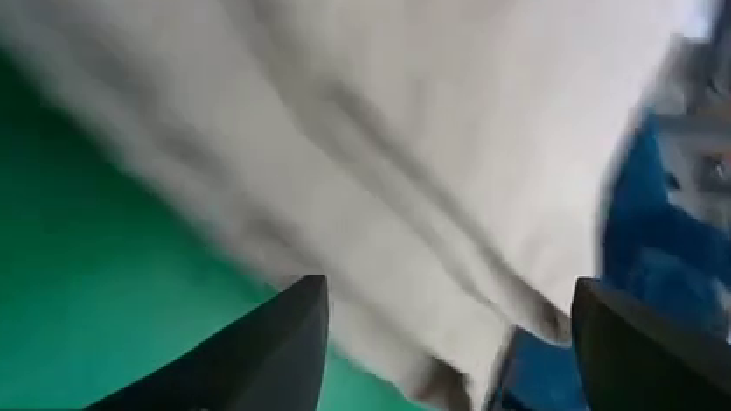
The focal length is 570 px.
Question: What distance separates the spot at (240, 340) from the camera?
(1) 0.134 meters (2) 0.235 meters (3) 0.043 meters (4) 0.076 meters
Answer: 4

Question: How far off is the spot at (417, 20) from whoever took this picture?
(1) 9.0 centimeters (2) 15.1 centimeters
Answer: 2

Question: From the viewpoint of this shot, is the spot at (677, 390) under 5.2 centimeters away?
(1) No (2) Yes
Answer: 1

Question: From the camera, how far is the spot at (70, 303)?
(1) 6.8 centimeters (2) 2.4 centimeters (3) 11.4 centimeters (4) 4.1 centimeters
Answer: 3

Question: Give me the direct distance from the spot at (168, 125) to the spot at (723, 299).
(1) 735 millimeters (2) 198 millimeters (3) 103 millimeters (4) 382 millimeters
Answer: 1

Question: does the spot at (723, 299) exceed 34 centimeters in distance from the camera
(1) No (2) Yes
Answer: 2

